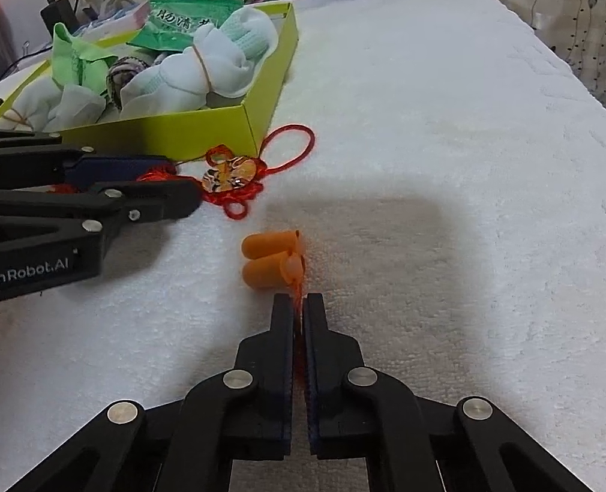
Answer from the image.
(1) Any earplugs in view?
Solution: Yes
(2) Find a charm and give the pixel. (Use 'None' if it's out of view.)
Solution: (x=230, y=174)
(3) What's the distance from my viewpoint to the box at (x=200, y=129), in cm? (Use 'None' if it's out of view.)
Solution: 17.2 cm
